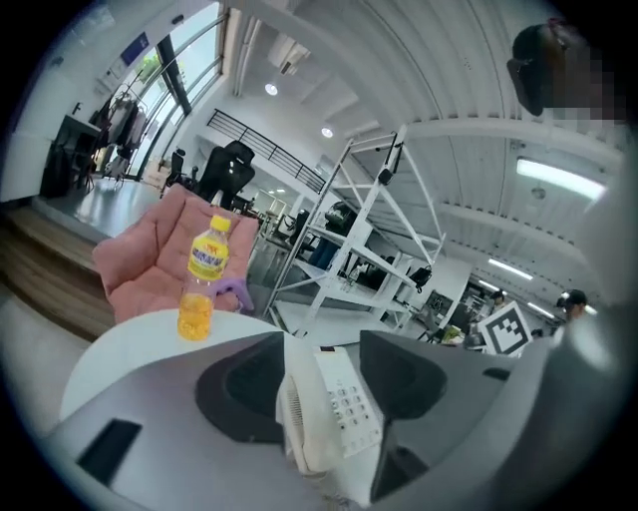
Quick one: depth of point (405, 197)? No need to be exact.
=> around 1.57 meters
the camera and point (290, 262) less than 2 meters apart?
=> yes
